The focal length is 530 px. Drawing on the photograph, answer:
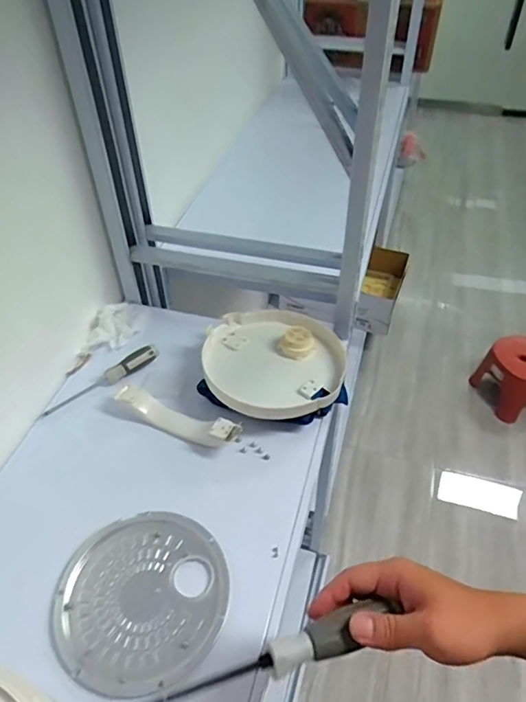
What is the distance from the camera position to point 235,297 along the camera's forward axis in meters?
1.148

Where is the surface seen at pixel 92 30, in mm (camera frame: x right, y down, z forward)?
(-220, -413, 677)

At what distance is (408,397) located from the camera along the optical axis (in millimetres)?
2056

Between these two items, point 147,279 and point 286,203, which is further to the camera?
point 286,203

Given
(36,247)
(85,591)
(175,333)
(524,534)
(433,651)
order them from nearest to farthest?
(433,651), (85,591), (36,247), (175,333), (524,534)

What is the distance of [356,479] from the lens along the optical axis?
1780 millimetres

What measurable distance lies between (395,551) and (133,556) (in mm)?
1252

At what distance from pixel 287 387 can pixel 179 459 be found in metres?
0.181

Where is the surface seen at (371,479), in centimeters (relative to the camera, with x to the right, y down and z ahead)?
(36.9, 43.7, 179.2)

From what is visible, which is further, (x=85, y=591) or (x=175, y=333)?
(x=175, y=333)

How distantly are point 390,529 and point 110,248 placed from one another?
1.292 metres

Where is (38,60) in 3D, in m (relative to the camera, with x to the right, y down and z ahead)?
(-0.288, -0.371, 0.672)

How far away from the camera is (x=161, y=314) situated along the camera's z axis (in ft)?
3.122

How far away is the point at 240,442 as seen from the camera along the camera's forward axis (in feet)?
2.359

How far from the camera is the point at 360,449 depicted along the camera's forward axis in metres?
1.862

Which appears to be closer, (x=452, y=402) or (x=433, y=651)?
(x=433, y=651)

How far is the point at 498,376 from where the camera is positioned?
1.983m

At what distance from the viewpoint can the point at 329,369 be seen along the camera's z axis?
78.4 cm

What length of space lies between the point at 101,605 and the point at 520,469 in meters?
1.695

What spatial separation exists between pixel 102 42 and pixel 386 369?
5.471 ft

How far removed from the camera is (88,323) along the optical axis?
2.844ft

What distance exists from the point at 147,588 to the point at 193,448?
18.7 cm

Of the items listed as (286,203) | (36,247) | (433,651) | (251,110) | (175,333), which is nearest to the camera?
(433,651)
